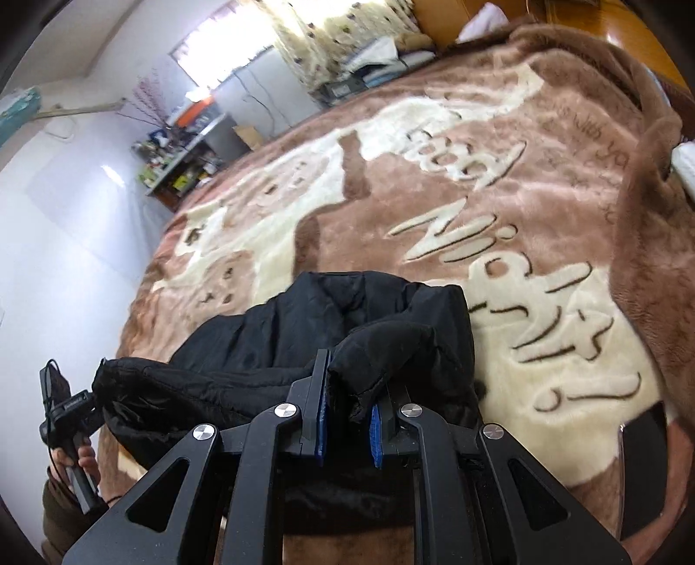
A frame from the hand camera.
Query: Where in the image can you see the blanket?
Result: 477,217
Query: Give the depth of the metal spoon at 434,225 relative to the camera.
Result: The camera can't see the metal spoon from here.
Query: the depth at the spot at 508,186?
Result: 318mm
